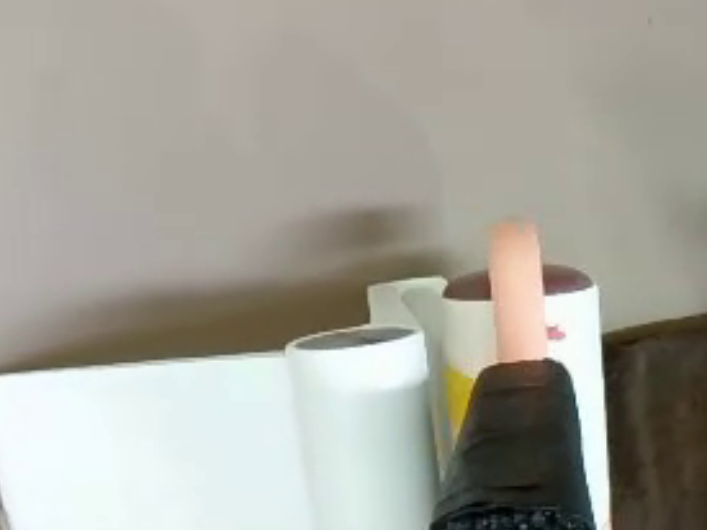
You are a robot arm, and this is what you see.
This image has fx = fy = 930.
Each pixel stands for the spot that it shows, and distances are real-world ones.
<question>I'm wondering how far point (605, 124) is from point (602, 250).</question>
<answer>4.7 centimetres</answer>
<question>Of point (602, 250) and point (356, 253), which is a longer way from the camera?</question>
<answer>point (602, 250)</answer>
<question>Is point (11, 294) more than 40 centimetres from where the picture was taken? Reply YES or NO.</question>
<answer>NO</answer>
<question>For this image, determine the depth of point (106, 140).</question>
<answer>23.2 centimetres</answer>
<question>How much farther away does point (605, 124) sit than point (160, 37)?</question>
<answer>9.4 centimetres</answer>
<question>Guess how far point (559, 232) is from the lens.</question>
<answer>31.9 centimetres</answer>
